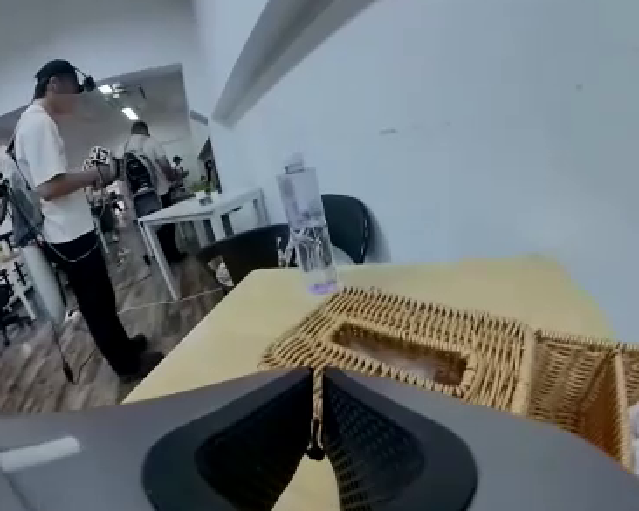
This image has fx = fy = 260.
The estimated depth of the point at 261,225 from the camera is 2.00 meters.
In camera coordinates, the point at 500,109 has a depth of 0.37 meters.
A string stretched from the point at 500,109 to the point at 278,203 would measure 1.41 meters.
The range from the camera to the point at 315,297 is 0.44 meters.
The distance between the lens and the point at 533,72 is 0.29 meters.
